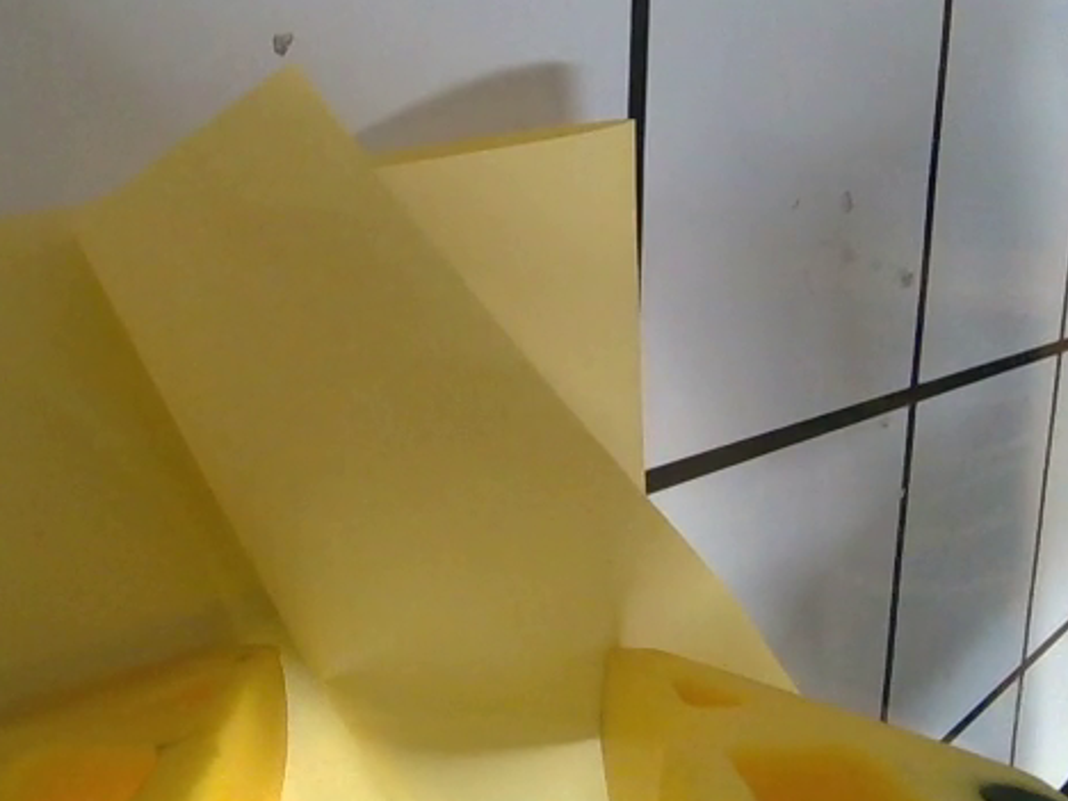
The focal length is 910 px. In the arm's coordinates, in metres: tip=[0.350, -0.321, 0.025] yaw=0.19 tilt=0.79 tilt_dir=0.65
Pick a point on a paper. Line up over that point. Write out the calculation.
Paper: at (338, 427)
Where the gripper would land: (440, 689)
Offset right in the image ≈ -0.010 m
Offset up in the image ≈ 0.028 m
Image right, in the arm's axes = (cos(yaw), sin(yaw)) = (cos(0.19), sin(0.19)) = (0.982, 0.189)
Image up, in the arm's axes = (-sin(yaw), cos(yaw)) = (-0.189, 0.982)
Move = offset right × image right + offset up × image up = -0.010 × (0.982, 0.189) + 0.028 × (-0.189, 0.982) = (-0.015, 0.026) m
Target = tip + move = (0.350, -0.321) + (-0.015, 0.026) = (0.335, -0.295) m
Length of the move = √((-0.015)² + 0.026²) = 0.030 m
Lined up before moving (within 0.02 m)? 0.030 ≥ 0.02, so no
